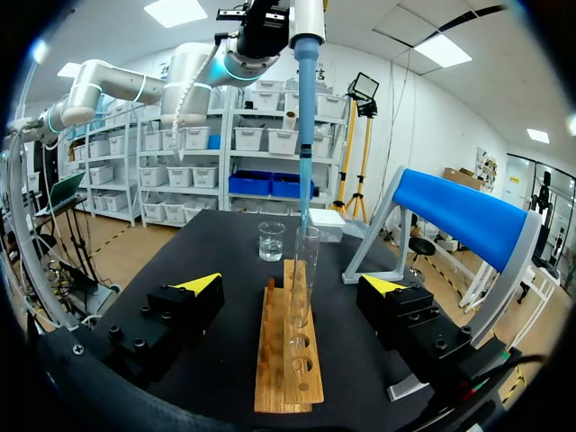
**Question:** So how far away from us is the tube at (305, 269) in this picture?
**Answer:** 16cm

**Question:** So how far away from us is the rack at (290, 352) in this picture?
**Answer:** 15cm

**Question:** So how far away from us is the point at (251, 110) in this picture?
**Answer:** 160cm

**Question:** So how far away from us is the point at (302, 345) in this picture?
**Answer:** 17cm

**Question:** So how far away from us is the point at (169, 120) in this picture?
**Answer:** 27cm

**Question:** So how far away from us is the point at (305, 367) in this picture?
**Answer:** 18cm

